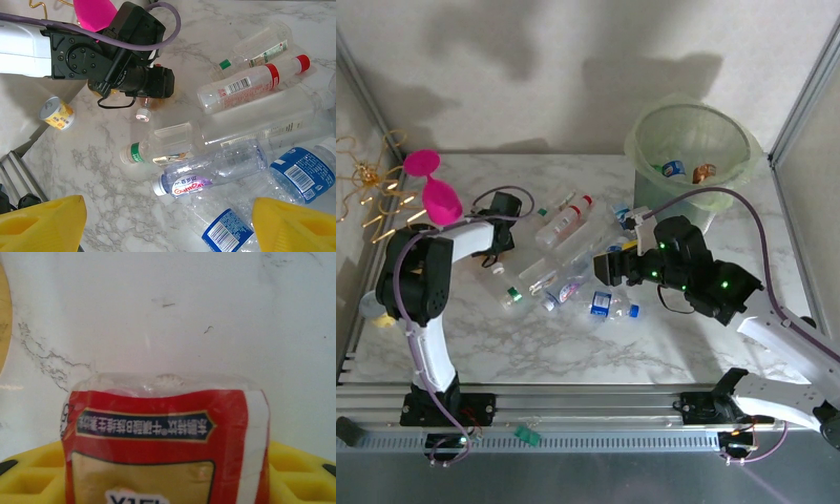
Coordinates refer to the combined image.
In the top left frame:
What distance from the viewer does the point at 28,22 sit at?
236mm

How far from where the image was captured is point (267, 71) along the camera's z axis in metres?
0.36

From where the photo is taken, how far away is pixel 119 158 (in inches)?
17.93

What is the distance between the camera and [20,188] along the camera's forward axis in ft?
1.76

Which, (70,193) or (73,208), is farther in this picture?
(70,193)

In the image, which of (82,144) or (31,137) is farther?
(31,137)

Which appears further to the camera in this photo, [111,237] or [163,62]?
[163,62]

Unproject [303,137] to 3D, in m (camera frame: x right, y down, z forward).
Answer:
(0.219, 0.015, 0.330)

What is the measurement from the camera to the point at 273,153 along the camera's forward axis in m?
0.34

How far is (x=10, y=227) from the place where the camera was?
69 millimetres

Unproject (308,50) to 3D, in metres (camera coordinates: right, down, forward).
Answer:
(0.278, -0.153, 0.403)

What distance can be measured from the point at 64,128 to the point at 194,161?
1.380 ft

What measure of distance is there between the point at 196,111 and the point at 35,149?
0.48 m

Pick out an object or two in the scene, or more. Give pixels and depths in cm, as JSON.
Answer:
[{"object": "small yellow can", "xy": [58, 113], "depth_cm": 54.4}]

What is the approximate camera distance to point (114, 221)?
1.265 ft

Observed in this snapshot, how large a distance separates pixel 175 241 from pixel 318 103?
1.003 ft

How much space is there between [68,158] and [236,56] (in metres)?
0.46

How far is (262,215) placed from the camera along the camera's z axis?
3.32 inches
